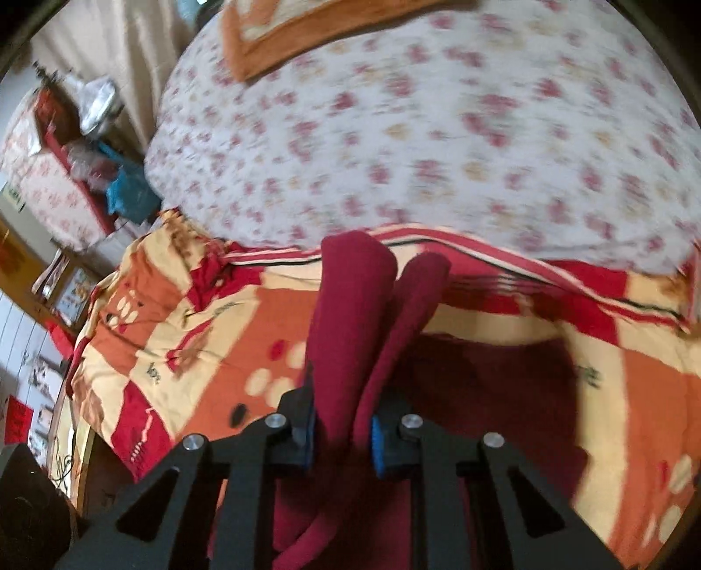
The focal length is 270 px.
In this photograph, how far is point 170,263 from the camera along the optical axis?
0.519 m

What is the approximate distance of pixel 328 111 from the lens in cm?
29.0

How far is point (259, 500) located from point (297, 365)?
25.5cm

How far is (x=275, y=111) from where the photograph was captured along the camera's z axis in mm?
331

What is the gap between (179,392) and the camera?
0.345 metres

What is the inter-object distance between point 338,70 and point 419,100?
0.114 m

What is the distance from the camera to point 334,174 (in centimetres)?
33.2

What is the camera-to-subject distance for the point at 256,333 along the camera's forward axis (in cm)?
36.6

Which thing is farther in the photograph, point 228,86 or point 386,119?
point 228,86

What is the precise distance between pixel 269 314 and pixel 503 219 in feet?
1.091

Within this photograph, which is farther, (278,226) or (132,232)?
(132,232)

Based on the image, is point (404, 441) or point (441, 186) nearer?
point (404, 441)

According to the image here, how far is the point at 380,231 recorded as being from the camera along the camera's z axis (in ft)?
1.090

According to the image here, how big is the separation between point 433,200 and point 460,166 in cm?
5.3

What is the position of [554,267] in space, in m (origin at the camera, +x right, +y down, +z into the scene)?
(0.220, -0.033, 0.209)

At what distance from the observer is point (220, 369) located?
34.3cm

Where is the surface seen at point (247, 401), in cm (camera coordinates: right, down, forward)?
(-10.8, 12.1, 29.0)
